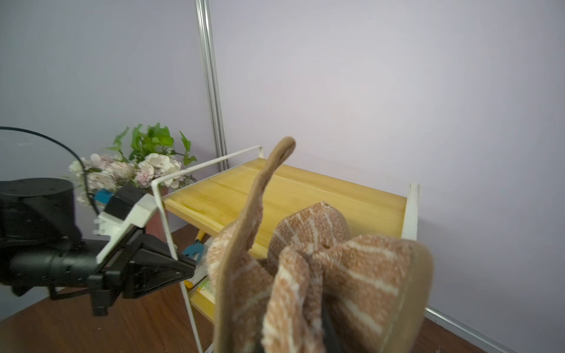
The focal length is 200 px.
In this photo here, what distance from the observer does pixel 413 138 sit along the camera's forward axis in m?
0.406

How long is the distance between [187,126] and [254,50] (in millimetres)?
348

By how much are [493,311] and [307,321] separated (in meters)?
0.577

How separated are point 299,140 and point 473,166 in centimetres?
37.7

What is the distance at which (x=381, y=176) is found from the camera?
0.464 m

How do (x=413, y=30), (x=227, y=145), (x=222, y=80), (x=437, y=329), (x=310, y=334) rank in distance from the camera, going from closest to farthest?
1. (x=310, y=334)
2. (x=413, y=30)
3. (x=437, y=329)
4. (x=222, y=80)
5. (x=227, y=145)

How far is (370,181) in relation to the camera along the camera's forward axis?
481mm

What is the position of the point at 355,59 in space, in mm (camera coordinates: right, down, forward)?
(152, -233, 429)

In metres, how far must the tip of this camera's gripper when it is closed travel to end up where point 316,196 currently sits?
0.198

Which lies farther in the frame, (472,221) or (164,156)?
(164,156)

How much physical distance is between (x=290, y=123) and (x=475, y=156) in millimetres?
409

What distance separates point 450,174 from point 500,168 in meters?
0.067

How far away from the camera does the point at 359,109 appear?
0.453 metres

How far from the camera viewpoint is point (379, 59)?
404 millimetres

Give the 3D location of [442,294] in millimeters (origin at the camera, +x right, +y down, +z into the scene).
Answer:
(363, 257, 458)

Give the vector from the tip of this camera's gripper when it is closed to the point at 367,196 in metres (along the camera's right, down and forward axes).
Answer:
(0.119, -0.022, 0.194)

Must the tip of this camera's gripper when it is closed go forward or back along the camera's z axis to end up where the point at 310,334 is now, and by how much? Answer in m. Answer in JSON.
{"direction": "back", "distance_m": 0.029}

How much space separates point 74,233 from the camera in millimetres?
237

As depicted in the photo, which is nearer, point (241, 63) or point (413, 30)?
point (413, 30)

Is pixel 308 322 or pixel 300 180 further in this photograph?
pixel 300 180

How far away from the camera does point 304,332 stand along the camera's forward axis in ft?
0.221

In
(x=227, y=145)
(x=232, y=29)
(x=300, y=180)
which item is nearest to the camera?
(x=300, y=180)

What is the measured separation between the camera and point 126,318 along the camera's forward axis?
1.535 feet

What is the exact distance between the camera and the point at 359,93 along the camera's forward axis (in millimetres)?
443

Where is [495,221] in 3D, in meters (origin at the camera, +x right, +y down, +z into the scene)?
(0.389, 0.081, 0.366)

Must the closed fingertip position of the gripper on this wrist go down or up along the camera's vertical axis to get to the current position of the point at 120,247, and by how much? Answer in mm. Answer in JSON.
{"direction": "down", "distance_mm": 35}

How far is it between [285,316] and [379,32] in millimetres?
484
